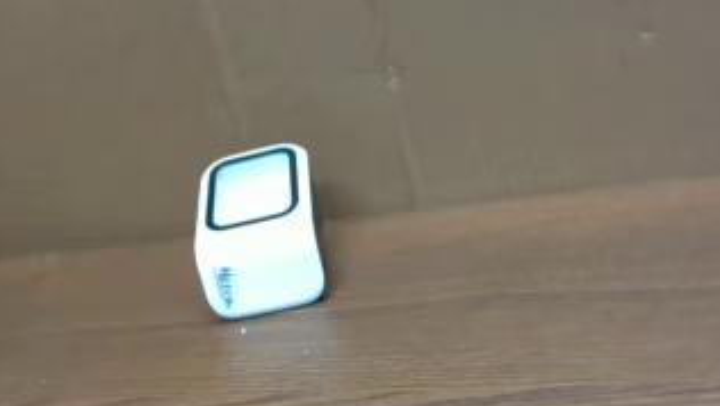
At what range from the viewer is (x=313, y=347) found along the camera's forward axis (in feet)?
1.590

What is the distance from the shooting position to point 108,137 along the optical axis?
0.715 metres

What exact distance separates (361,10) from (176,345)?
0.984ft

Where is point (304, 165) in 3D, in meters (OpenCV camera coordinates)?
(-0.044, -0.028, 0.578)

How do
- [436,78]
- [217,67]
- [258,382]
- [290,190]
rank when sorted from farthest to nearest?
1. [217,67]
2. [436,78]
3. [290,190]
4. [258,382]

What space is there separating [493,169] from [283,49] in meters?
0.204

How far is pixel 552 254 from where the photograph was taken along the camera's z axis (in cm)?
53.2

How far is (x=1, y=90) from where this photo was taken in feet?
2.377

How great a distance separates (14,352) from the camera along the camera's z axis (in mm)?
580

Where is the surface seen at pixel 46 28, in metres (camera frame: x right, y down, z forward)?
(-0.293, -0.162, 0.682)

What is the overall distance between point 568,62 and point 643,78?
2.20 inches

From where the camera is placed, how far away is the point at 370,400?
42.1cm

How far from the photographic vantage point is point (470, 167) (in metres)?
0.637

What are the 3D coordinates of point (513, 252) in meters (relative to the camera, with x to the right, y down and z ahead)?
(0.111, 0.037, 0.548)

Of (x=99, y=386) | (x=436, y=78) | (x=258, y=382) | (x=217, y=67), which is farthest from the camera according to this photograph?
(x=217, y=67)

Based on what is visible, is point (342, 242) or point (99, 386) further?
point (342, 242)

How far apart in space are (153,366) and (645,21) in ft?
1.416

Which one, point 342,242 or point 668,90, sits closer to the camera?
point 668,90

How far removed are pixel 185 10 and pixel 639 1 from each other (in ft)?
1.185

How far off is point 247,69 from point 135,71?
111mm

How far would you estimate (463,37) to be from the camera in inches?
23.35

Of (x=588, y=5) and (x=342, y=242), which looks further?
(x=342, y=242)

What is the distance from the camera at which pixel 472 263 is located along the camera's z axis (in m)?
0.544
